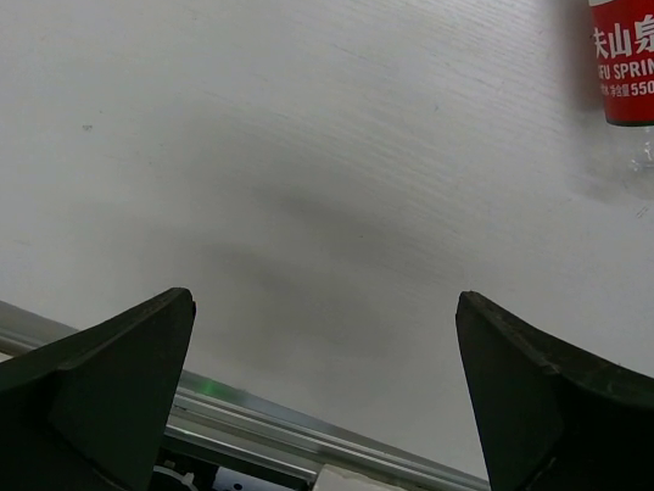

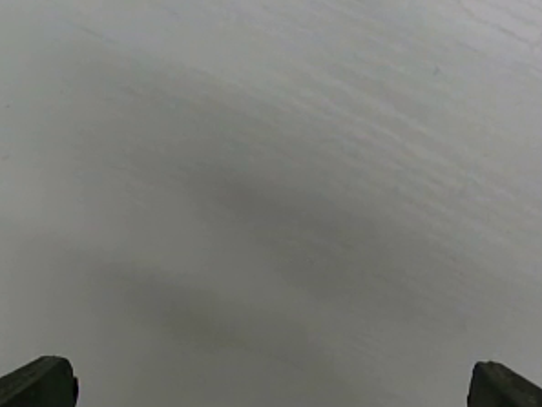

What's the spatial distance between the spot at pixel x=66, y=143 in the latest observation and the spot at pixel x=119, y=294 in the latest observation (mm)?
Roughly 60 mm.
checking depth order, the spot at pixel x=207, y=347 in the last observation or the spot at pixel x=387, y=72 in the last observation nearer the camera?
The spot at pixel x=387, y=72 in the last observation sits closer.
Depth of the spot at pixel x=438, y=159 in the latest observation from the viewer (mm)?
The depth is 246 mm.
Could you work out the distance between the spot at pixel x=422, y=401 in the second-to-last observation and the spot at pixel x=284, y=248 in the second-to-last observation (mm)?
Roughly 134 mm in a straight line.
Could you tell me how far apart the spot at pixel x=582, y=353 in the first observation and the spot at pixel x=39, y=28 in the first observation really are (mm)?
roughly 287 mm
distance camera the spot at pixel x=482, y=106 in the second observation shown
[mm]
Depth: 240 mm.
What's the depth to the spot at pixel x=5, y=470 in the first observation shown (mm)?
Roughly 69 mm from the viewpoint.
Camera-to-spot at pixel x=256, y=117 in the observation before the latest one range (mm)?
Estimated at 252 mm.
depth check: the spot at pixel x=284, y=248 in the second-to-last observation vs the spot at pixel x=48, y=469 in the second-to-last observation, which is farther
The spot at pixel x=284, y=248 in the second-to-last observation is further away.
